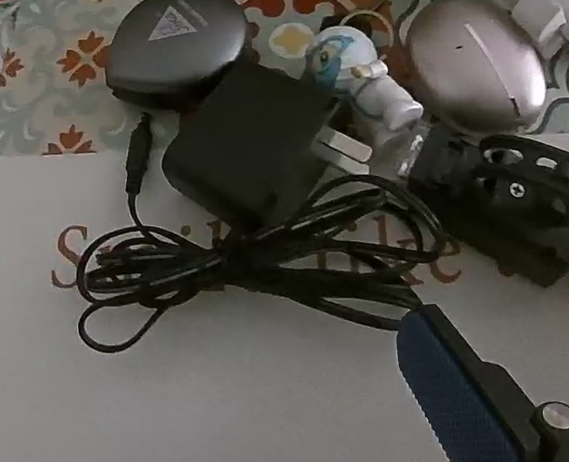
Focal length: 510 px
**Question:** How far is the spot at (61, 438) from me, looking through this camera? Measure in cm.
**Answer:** Roughly 15.6 cm from the viewpoint.

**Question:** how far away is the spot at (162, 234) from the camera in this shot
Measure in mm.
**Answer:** Close to 162 mm.

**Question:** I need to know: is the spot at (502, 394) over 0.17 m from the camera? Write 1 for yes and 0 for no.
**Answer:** 0

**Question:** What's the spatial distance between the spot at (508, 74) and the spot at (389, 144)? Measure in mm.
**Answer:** They're about 53 mm apart.

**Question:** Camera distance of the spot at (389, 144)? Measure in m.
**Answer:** Somewhere near 0.170 m.

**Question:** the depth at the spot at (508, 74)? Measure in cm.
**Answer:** It's about 16.6 cm away.

